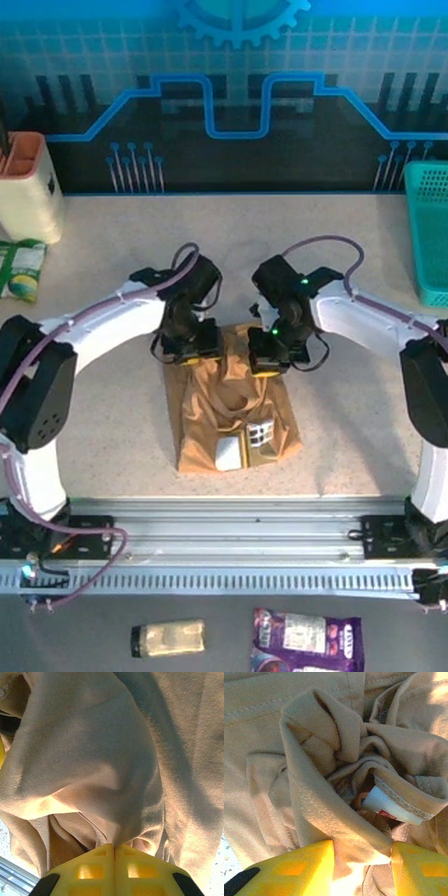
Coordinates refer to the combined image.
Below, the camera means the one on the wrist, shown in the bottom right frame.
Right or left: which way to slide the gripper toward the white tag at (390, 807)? I'd say right.
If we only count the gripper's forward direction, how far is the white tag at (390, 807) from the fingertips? Still 0.8 centimeters.
